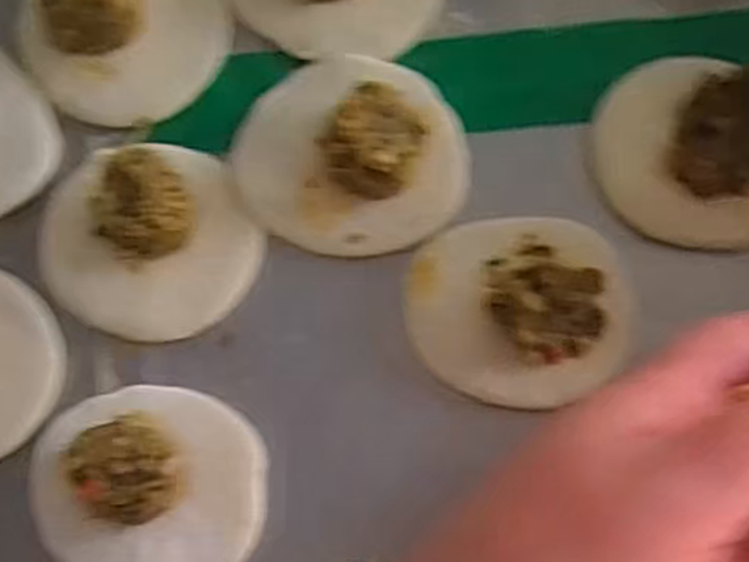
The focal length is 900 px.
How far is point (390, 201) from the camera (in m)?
0.352
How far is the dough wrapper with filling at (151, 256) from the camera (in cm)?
37.0
